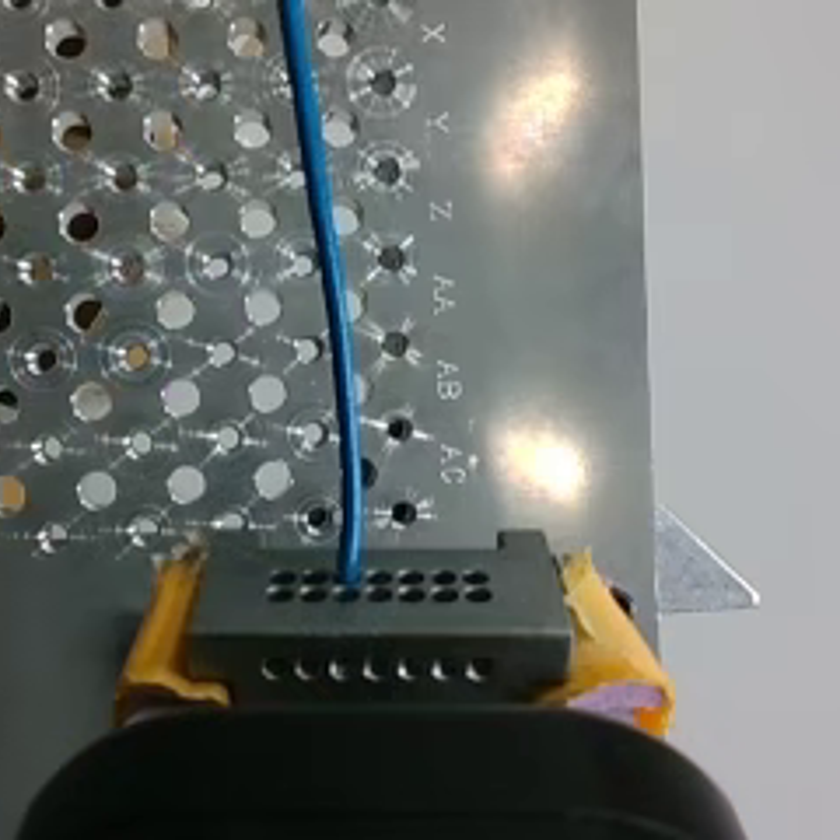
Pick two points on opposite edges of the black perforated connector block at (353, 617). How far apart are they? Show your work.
Real size ≈ 3.9 cm
Endpoints: (194, 617), (565, 617)
Apparent size = 565 - 194 = 371 px
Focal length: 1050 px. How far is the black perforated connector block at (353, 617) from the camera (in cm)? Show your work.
Distance from the camera = focal length * real size / apparent size = 1050 * 3.9 / 371 = 11.0 cm
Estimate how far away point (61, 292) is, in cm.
23.7
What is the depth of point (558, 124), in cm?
25.0
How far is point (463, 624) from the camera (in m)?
0.109
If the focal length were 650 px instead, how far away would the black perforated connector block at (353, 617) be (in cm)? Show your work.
Distance from the camera = focal length * real size / apparent size = 650 * 3.9 / 371 = 6.8 cm
